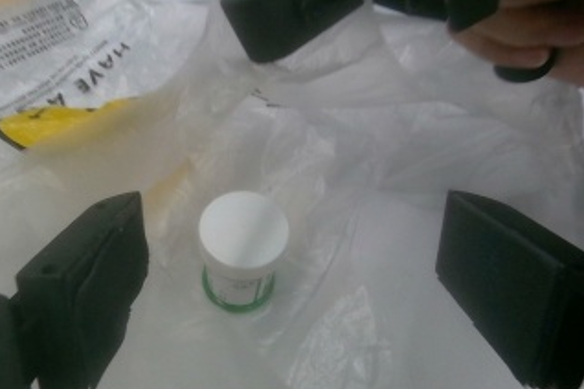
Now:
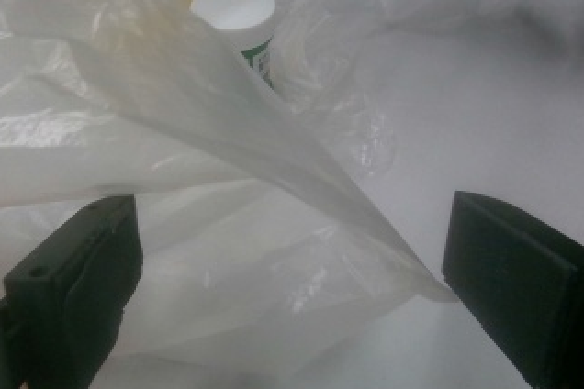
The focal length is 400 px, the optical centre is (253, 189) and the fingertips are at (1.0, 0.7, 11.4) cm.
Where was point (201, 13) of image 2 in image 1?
[211, 247]
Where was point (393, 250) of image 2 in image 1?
out of view
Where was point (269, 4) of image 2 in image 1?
[281, 238]
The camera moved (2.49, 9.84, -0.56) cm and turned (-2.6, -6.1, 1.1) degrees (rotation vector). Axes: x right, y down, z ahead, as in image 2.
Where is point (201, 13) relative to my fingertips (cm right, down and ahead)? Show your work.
Match in image 1: (211, 247)
Lens distortion: small
With the camera's turn undone = (211, 247) rotated by (2.6, 6.1, -1.1) degrees = (255, 229)
Shift in y = 229 - 13 = 216 px
Pixels from centre = 229 - 189 = 40 px
Depth = (focal length * move down - pixels from centre * move ahead) / shift = (400 * 9.84 - 40 * (-0.56)) / 216 = (3936 - (-22.4)) / 216 = 3958.4 / 216 = 18.3 cm
Right of the camera = (x - centre x) * depth / focal length = (201 - 253) * 18.3 / 400 = -2.4 cm
Down from the camera = (y - centre y) * depth / focal length = (13 - 189) * 18.3 / 400 = -8.1 cm
Offset = (right, down, depth) - fingertips = (-2.4, -8.1, 18.3) - (1.0, 0.7, 11.4) = (-3.4, -8.8, 6.9) cm
Between the fingers? no
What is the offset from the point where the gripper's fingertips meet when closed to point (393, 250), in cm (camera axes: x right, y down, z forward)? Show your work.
Match in image 1: out of view, so can't triangulate
Estimated depth ~ 16.9 cm
Right of the camera = (x - centre x) * depth / focal length = (393 - 253) * 16.9 / 400 = 5.9 cm
Down from the camera = (y - centre y) * depth / focal length = (250 - 189) * 16.9 / 400 = 2.6 cm
Offset = (right, down, depth) - fingertips = (5.9, 2.6, 16.9) - (1.0, 0.7, 11.4) = (4.9, 1.9, 5.5) cm
Between the fingers? no
